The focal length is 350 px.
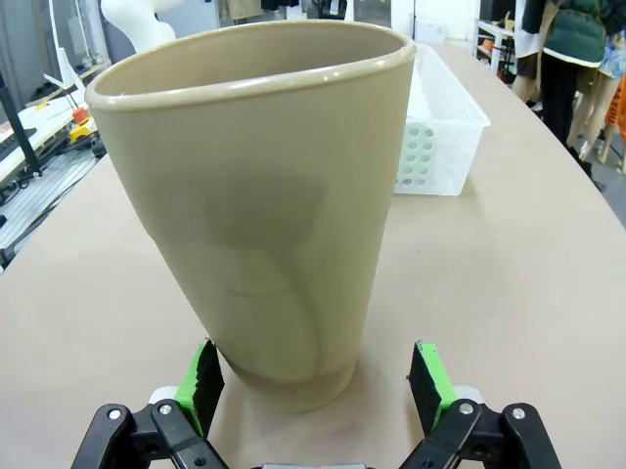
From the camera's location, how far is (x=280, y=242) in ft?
0.273

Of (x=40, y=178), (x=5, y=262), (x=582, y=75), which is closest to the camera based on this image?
(x=5, y=262)

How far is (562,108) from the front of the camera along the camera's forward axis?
1412 millimetres

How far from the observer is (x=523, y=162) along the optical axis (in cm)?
33.1

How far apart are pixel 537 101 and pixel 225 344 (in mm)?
2929

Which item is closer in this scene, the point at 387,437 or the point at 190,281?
the point at 190,281

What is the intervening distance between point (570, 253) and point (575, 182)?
128 millimetres

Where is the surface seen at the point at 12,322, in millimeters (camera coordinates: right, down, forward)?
(-243, 62, 208)

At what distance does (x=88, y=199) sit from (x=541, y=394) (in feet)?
1.387

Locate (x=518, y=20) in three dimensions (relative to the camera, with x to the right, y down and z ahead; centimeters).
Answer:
(119.4, -132.1, 152.9)

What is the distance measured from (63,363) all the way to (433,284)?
0.252 metres

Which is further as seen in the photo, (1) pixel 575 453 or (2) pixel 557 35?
(2) pixel 557 35

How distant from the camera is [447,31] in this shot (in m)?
3.146

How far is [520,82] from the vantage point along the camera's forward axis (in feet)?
5.950

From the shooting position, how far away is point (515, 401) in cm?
15.8

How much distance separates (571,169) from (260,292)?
0.393 metres

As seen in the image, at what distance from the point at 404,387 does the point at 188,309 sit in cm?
14.0

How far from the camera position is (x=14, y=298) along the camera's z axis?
0.227 m

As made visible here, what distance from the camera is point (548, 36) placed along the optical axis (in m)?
1.224

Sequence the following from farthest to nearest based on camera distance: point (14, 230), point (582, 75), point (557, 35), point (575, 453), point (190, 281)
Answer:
point (582, 75)
point (557, 35)
point (14, 230)
point (575, 453)
point (190, 281)

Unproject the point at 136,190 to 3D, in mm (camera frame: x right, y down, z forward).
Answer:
(-42, -13, 77)

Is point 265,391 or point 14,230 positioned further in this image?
point 14,230

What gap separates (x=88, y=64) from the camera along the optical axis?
97.88 inches
